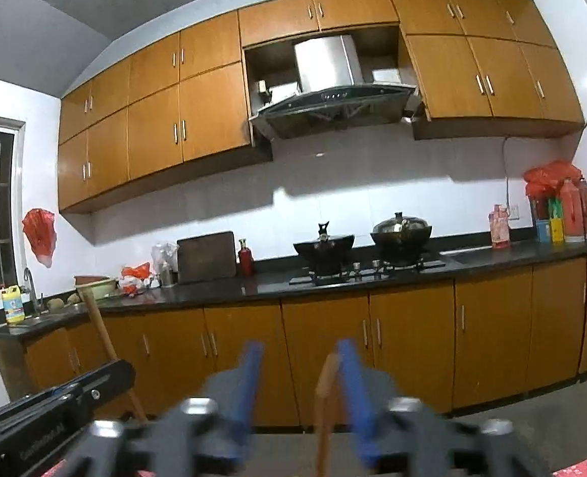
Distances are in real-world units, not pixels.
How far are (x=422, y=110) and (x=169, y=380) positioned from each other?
6.385 ft

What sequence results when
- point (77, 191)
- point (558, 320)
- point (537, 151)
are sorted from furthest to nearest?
point (77, 191), point (537, 151), point (558, 320)

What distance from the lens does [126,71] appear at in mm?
1695

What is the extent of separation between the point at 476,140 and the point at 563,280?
1.006 m

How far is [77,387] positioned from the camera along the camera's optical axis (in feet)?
0.367

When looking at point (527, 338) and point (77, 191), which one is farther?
point (77, 191)

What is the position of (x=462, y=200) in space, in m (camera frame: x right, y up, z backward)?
(1.012, 0.251, -1.663)

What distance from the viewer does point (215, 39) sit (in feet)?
5.108

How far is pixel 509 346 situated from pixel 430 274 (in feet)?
1.802

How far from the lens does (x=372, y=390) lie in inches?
3.64

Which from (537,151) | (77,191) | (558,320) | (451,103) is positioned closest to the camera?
(558,320)

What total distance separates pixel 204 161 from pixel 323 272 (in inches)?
35.63

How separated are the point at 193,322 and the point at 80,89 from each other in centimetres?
203.8

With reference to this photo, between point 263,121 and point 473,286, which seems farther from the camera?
point 263,121

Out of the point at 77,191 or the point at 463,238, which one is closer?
the point at 463,238

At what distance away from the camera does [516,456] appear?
0.055m

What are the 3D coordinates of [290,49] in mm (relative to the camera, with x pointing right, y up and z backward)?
(-23, 1131, -1603)

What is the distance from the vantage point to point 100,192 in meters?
1.747

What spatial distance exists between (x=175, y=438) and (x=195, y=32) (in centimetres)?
212.6

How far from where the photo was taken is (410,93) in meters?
1.318

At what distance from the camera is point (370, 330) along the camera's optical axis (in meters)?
1.235

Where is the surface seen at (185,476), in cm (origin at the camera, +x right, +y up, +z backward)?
(-2.8, -5.9, -5.8)

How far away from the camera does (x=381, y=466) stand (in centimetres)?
6.9
